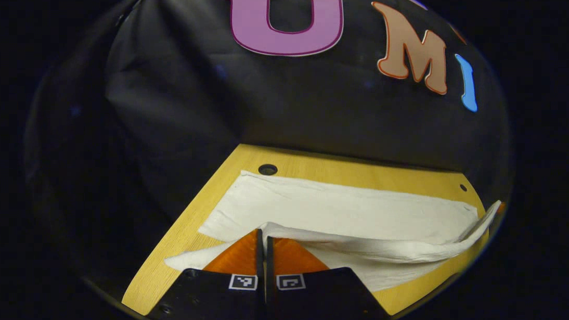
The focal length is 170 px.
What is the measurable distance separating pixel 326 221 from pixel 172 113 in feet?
1.776

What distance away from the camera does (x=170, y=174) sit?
515 mm

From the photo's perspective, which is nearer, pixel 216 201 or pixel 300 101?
pixel 216 201

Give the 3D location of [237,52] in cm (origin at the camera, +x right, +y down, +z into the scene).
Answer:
(-11.6, -32.7, 34.3)

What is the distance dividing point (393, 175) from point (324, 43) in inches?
18.54

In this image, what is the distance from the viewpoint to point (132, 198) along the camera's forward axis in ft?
1.294

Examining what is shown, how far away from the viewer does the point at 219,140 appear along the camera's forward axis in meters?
0.526

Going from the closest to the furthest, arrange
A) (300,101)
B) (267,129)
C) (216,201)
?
(216,201)
(300,101)
(267,129)

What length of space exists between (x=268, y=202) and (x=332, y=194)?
0.484ft

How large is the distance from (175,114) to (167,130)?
70 millimetres

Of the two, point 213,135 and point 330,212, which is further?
point 213,135

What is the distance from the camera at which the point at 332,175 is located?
0.439m

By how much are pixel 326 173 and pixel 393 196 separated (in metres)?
0.207

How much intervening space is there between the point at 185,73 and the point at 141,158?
38.3 centimetres

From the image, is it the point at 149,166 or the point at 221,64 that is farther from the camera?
the point at 149,166

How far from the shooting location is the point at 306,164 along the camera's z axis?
480 mm

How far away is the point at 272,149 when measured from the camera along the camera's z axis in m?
0.547

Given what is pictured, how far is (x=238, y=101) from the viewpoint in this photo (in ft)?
1.484

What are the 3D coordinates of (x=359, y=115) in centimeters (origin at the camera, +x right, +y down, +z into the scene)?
(21.8, -14.1, 42.8)

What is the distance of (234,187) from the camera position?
377 millimetres

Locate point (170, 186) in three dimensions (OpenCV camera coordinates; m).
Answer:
(-0.450, 0.120, 0.541)

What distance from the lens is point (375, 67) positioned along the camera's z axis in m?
0.320

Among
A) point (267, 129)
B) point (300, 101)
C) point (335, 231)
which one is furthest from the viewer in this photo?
point (267, 129)
